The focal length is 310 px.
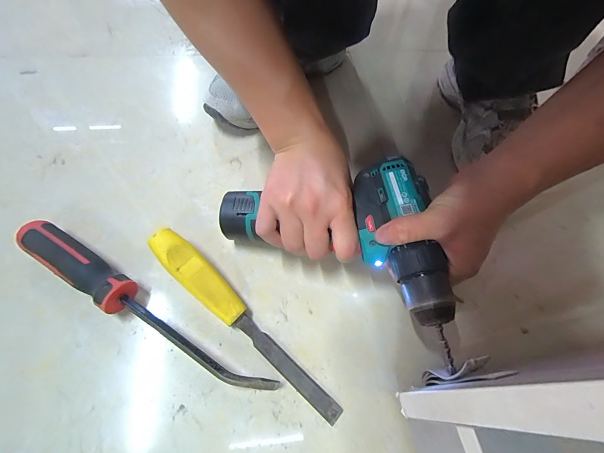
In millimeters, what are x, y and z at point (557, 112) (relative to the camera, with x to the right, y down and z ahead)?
(191, -86, 232)

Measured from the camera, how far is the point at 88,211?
344 mm

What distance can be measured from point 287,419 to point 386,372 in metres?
0.096

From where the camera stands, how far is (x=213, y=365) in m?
0.256

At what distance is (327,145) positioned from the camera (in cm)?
27.6

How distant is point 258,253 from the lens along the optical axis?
13.00 inches

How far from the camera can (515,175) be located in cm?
23.6

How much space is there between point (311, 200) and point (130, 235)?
210 millimetres

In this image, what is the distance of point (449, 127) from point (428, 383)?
352 mm

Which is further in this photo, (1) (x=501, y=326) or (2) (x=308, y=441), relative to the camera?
(1) (x=501, y=326)

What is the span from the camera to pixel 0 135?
847 millimetres

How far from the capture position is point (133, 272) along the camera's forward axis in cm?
31.0

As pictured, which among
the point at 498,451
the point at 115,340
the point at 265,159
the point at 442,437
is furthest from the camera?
the point at 265,159

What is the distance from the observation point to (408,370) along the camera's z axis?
0.283 metres

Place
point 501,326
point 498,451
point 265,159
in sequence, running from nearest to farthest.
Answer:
point 498,451
point 501,326
point 265,159

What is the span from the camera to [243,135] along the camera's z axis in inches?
16.38

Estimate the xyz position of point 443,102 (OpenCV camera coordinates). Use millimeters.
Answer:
(220, -192, 478)

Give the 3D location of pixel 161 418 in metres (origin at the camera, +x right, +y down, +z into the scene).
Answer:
(-0.116, 0.159, 0.251)

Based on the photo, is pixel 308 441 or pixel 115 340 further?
pixel 115 340

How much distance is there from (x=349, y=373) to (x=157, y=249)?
0.212 metres

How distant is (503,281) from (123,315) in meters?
0.392

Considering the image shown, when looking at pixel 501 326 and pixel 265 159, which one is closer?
pixel 501 326

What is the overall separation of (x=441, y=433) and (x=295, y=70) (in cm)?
29.0
